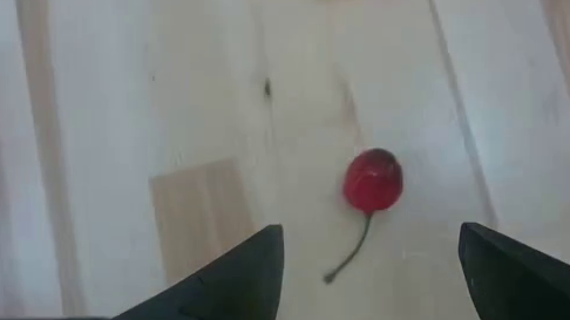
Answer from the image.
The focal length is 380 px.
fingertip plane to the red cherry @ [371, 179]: 1.1 in.
